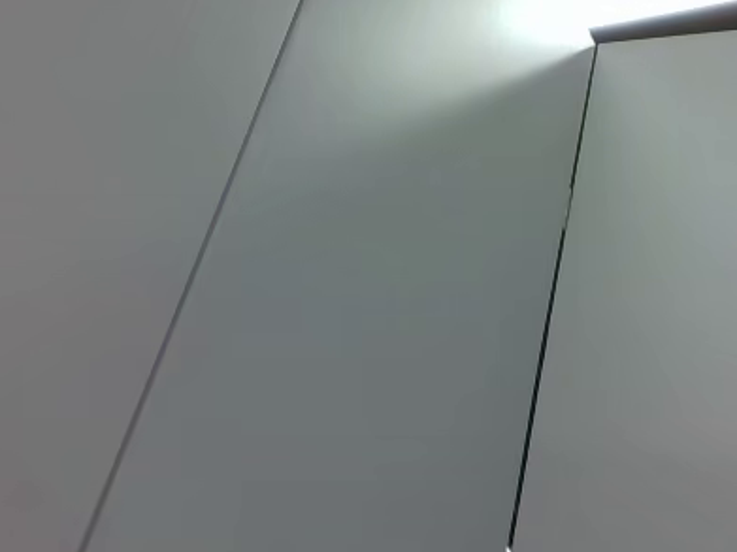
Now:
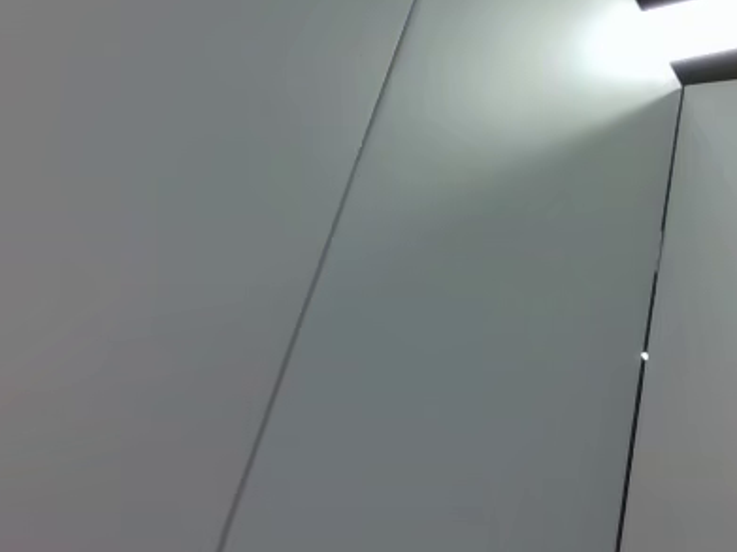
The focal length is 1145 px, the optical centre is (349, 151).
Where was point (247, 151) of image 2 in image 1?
[146, 91]
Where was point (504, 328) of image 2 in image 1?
[409, 280]
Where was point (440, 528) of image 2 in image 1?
[338, 477]
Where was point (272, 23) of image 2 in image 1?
out of view
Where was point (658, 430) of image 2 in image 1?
[560, 384]
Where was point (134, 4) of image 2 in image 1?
out of view
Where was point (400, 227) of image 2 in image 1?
[306, 175]
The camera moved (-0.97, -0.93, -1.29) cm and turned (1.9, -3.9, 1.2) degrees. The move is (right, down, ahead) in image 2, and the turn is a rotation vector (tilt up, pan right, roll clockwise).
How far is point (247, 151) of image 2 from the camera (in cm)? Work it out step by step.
In image 1: (146, 91)
Lens distortion: small
Without the rotation = (146, 91) rotated by (-1.9, 3.9, -1.2) degrees = (225, 133)
Parallax in x = 225 − 247 = -22 px
Pixels from centre = 225 − 349 = -124 px
Depth = (focal length × move right − pixels from centre × move ahead) ÷ parallax = (1145 × (-0.97) − (-124) × (-1.29)) ÷ (-22) = (-1110.65 − 159.96) ÷ (-22) = -1270.61 ÷ (-22) = 57.8 cm
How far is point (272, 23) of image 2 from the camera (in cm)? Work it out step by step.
In image 1: out of view, so can't triangulate
Depth by eye ≈ 60.4 cm
